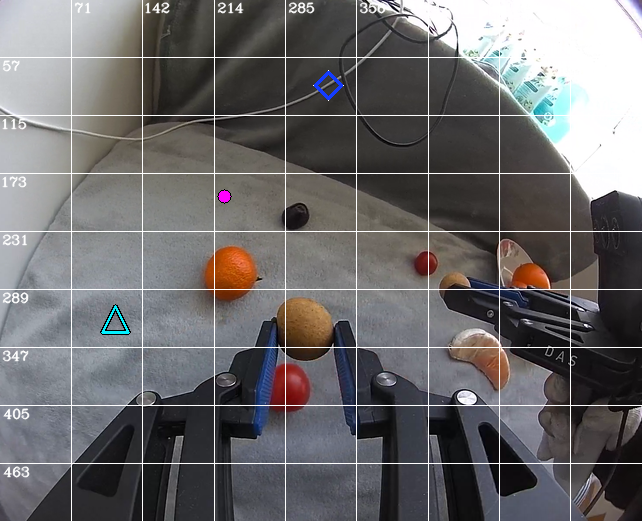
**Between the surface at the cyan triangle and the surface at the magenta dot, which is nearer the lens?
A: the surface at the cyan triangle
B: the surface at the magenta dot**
A: the surface at the cyan triangle

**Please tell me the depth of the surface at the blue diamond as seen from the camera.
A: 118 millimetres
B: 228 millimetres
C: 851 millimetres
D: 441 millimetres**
B: 228 millimetres

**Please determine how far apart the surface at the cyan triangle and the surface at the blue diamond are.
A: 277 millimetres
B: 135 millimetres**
A: 277 millimetres

